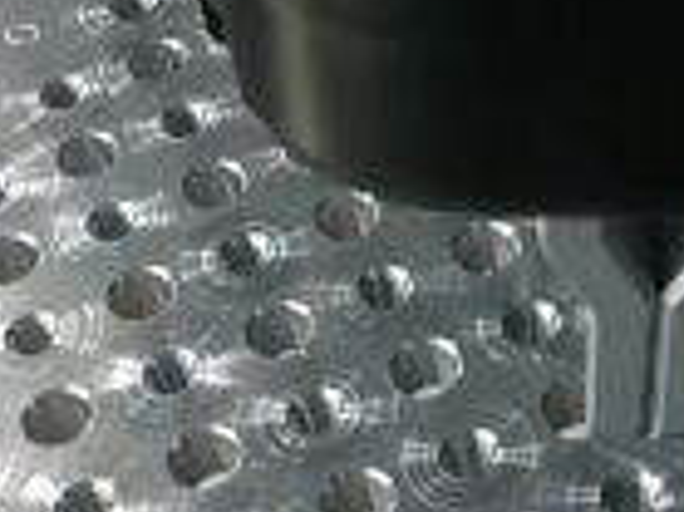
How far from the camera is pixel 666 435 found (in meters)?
0.166

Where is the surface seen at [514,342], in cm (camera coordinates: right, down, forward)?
(2.1, 1.1, 18.3)

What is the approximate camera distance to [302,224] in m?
0.202

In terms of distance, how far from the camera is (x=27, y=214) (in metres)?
0.211

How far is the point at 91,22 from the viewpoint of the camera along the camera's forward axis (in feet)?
0.773

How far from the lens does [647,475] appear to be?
0.167 metres

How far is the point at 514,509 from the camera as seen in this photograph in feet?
0.550

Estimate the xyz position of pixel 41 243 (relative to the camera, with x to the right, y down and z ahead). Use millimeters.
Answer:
(-40, -1, 207)

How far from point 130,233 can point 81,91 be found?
3.1cm

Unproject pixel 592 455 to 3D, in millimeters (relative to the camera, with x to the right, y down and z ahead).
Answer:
(29, 23, 170)

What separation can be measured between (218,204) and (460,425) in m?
0.051

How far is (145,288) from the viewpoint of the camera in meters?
0.200

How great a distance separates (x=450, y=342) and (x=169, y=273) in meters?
0.040

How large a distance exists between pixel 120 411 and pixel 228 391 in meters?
0.013

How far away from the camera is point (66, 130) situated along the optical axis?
0.724ft

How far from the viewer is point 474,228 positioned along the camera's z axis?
196 millimetres

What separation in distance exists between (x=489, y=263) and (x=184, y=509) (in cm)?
5.0
